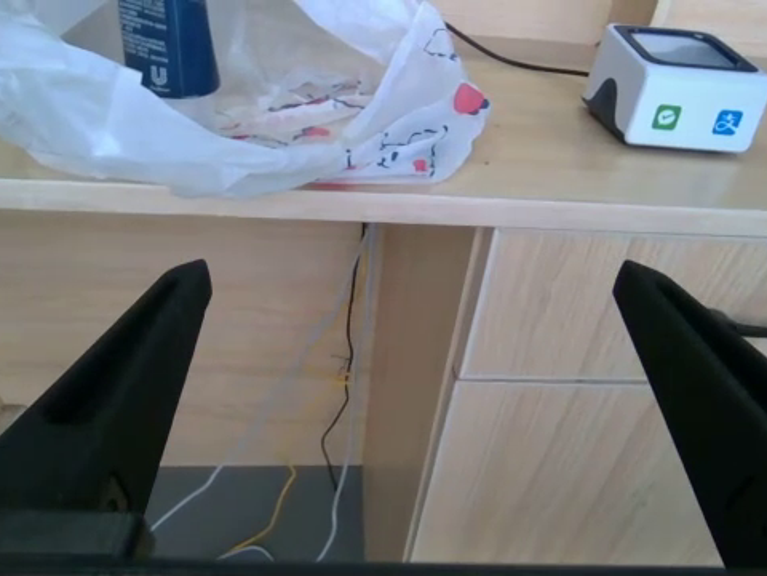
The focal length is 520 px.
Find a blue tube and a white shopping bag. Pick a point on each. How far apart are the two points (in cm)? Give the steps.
Blue tube: at (163, 24), depth ≈ 30.2 cm
White shopping bag: at (274, 128), depth ≈ 36.3 cm
Gap in the image plane ≈ 6.7 cm
Depth gap = 36.3 − 30.2 = 6.1 cm
Distance = √(gap in the image plane² + depth gap²) = √(6.7² + 6.1²) = 9.1 cm
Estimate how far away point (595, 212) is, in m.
0.312
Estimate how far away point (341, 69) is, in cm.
45.9
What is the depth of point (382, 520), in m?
0.786
